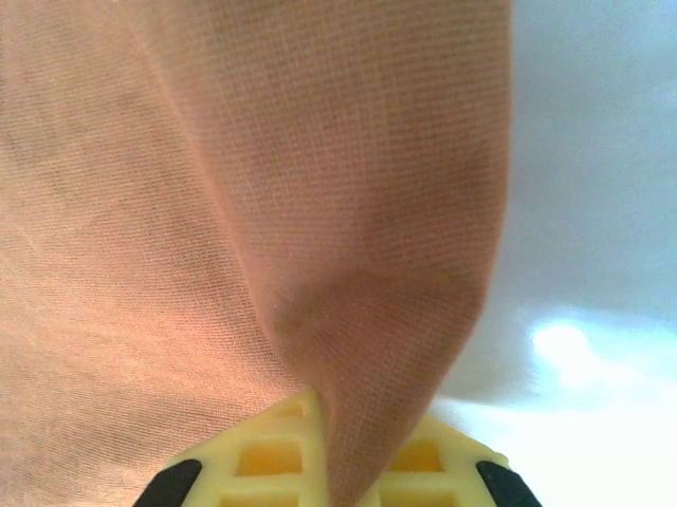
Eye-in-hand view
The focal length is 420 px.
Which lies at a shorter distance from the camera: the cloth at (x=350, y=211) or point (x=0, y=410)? cloth at (x=350, y=211)
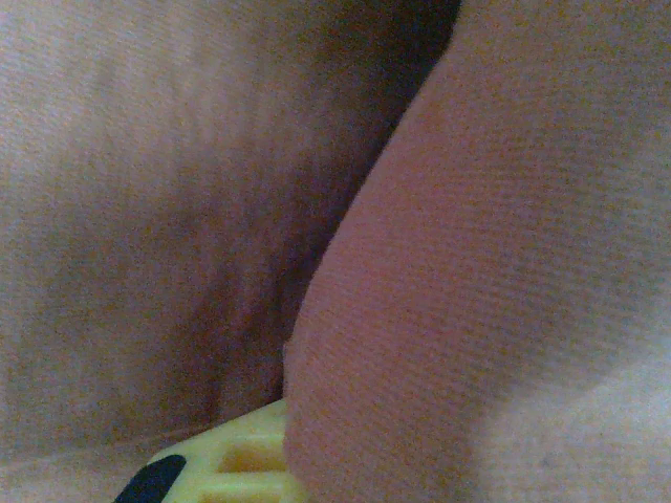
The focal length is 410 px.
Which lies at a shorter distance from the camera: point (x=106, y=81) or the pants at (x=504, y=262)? pants at (x=504, y=262)
